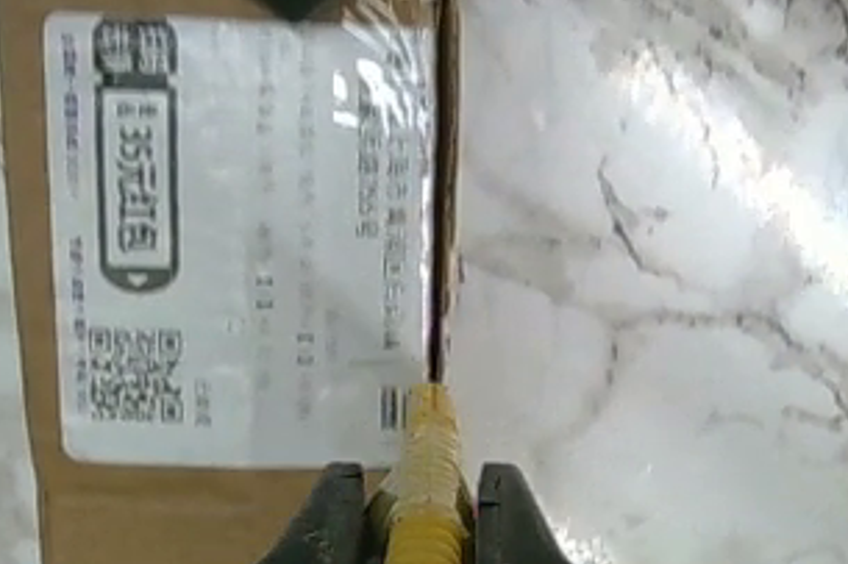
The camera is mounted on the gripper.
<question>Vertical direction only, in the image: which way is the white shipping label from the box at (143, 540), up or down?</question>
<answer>up</answer>
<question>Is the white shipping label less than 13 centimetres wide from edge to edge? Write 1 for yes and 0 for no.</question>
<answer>1</answer>
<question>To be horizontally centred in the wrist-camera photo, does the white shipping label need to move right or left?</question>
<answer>right</answer>
